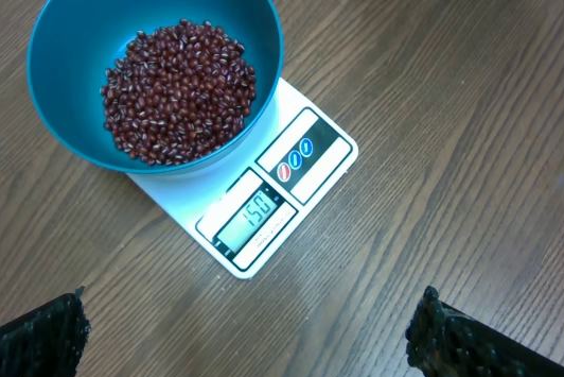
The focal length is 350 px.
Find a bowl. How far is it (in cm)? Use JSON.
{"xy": [85, 31], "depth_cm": 25.9}
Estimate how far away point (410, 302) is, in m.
0.282
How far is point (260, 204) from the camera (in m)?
0.284
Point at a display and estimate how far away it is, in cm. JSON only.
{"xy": [249, 218], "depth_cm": 28.2}
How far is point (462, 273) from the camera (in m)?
0.285
